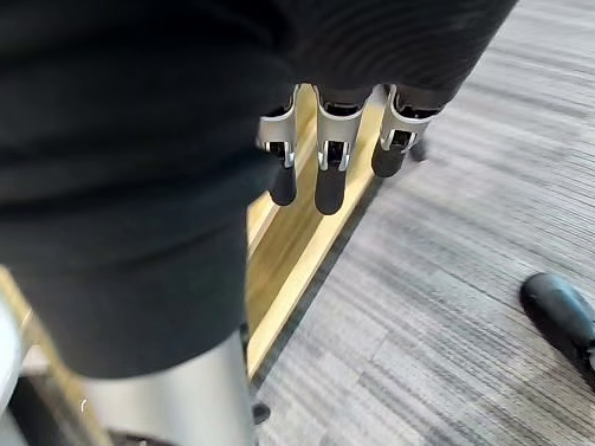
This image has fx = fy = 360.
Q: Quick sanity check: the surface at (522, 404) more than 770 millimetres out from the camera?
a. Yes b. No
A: b
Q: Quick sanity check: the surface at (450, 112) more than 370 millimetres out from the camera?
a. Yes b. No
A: a
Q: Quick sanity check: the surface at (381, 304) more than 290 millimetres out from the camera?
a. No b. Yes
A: b
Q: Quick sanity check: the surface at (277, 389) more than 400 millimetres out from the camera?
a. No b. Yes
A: b
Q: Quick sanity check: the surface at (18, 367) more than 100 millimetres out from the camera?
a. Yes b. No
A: a
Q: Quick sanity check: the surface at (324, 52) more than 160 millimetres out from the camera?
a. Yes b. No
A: b
